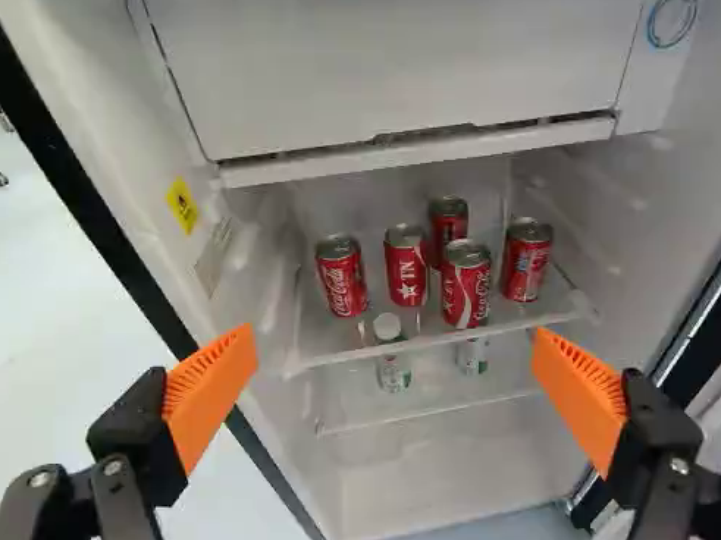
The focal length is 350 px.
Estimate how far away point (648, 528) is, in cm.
8.6
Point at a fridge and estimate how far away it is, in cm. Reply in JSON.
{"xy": [614, 71], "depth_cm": 27.4}
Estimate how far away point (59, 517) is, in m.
0.093
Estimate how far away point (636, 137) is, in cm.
34.0
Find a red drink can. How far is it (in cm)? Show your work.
Position in the image: (406, 269)
Endpoints: (402, 223), (409, 305)
Size in pixels = sqrt((409 - 402)**2 + (305 - 223)**2) = 82 px
Actual size ~ 11.1 cm
Depth = focal length * actual size / size in pixels = 350 * 11.1 / 82 = 47.4 cm
